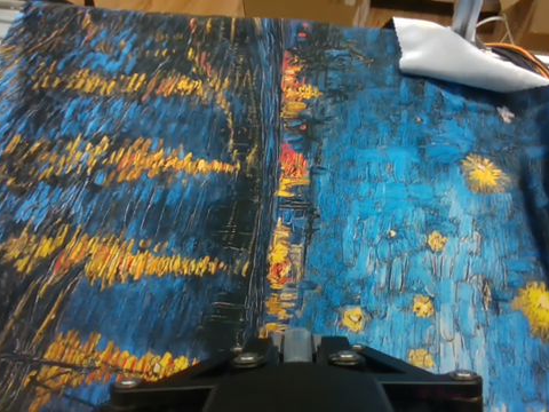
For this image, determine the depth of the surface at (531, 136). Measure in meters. 0.638
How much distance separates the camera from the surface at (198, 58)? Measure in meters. 0.771
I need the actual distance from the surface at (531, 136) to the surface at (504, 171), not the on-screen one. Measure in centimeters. 7.1
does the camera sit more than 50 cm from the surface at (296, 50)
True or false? true
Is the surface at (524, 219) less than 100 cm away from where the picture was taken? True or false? true
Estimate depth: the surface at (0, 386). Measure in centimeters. 50.7
